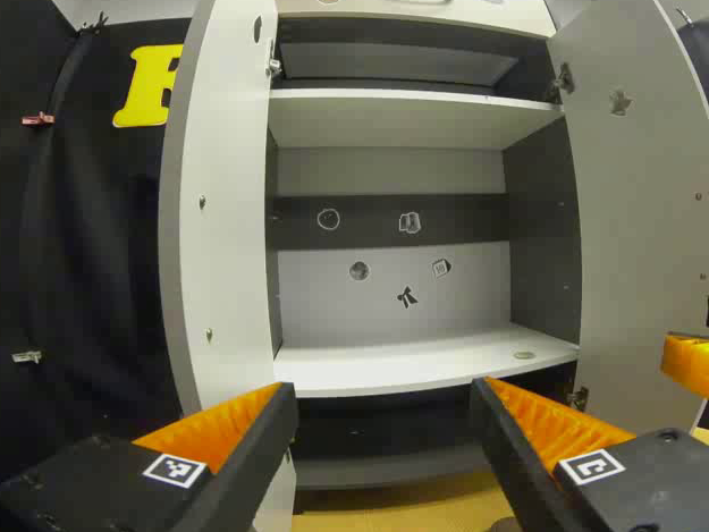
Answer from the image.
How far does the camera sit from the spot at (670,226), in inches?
Depth: 11.9 in.
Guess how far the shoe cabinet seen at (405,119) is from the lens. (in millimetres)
The shoe cabinet seen at (405,119) sits about 560 mm away.
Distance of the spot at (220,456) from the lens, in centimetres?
9.7 cm.
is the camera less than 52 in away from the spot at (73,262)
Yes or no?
Yes.
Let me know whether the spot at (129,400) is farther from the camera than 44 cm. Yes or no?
Yes.
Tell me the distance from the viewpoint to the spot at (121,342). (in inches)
Close to 32.9 in.
